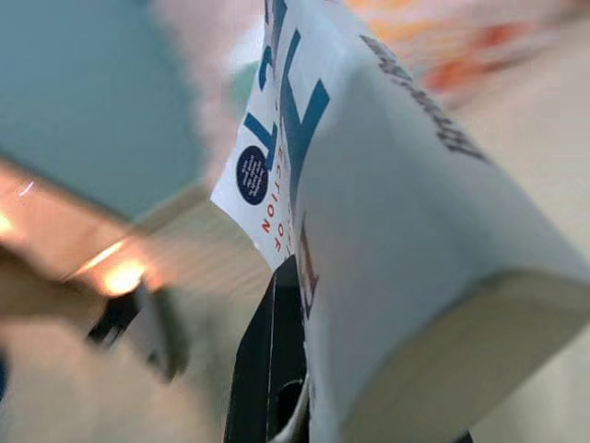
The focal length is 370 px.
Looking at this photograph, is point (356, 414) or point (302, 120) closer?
point (356, 414)

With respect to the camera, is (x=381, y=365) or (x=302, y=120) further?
(x=302, y=120)

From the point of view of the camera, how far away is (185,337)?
2.835ft

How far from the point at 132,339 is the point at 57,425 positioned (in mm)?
324

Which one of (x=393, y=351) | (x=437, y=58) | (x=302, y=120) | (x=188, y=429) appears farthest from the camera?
(x=188, y=429)

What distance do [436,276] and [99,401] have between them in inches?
41.35

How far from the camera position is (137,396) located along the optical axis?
0.849 meters

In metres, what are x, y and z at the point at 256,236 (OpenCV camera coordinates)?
(-0.016, 0.009, 0.161)

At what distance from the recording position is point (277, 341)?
2.71 inches

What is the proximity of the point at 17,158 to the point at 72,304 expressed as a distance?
1.099ft

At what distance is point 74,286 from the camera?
849mm

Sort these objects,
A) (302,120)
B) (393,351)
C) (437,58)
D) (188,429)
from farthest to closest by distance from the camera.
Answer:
(188,429) → (437,58) → (302,120) → (393,351)

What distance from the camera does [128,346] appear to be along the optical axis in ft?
2.966

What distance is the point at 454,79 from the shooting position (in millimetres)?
306

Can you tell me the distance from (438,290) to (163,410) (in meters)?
0.938

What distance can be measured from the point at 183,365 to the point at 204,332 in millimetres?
83

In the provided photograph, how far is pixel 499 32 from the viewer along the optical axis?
0.944 feet

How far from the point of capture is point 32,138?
0.781 m

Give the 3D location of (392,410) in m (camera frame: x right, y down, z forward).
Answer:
(0.013, 0.025, 0.048)

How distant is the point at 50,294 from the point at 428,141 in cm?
92.7

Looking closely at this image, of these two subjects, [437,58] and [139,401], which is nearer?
[437,58]

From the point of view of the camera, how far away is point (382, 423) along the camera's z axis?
0.050 meters

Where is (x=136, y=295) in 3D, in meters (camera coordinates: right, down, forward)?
(-0.367, 0.185, 0.864)
